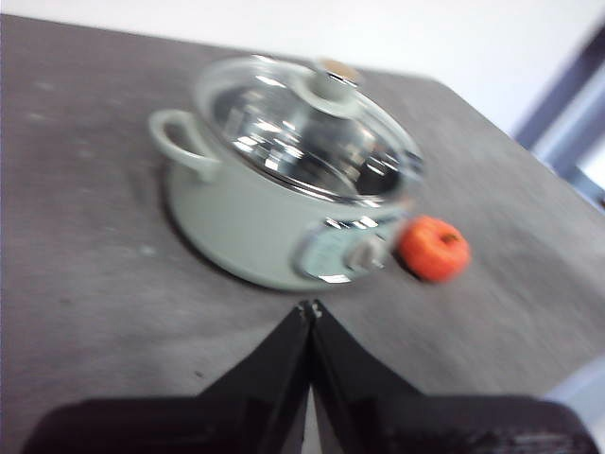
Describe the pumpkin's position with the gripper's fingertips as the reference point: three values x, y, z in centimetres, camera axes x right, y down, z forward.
14.7, -0.1, 37.0

